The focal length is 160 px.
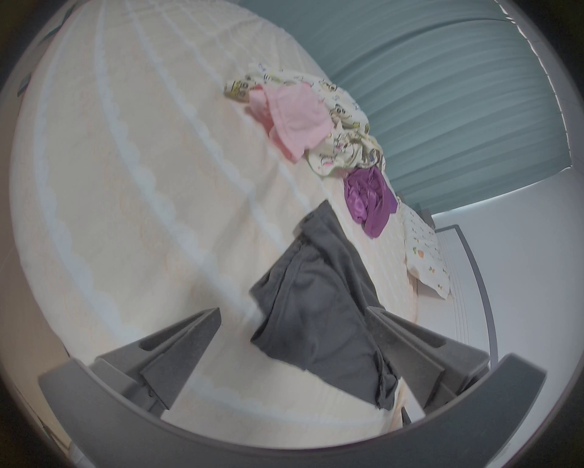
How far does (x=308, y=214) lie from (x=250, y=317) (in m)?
0.144

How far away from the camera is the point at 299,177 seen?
0.773 ft

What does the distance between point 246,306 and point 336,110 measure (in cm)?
36.7

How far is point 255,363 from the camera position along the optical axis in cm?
11.6

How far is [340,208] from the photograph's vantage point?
1.007ft

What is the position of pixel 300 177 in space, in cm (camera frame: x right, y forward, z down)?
(1.4, 23.9, -8.9)

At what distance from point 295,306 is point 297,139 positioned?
223 mm

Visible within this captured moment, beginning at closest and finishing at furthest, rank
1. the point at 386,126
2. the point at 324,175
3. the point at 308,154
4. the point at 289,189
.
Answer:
the point at 289,189
the point at 308,154
the point at 324,175
the point at 386,126

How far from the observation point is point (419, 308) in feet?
2.348

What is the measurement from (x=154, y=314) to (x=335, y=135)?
0.332 metres

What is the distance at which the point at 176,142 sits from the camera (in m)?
0.117

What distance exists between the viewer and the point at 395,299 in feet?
1.553

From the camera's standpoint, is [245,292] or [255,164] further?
[255,164]

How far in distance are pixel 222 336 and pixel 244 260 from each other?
0.226 ft

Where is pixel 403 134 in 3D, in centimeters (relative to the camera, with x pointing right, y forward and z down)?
(97.4, 105.2, -86.8)

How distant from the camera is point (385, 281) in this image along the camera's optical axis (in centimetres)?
42.1

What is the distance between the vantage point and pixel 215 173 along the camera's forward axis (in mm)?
142

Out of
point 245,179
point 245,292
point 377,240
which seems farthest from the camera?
point 377,240

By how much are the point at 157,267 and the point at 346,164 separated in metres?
0.327

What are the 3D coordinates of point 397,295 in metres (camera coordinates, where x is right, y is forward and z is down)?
(0.396, 0.502, 0.229)

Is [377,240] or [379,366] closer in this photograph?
[379,366]

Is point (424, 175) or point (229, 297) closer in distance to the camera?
point (229, 297)

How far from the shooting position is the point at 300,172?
240 mm
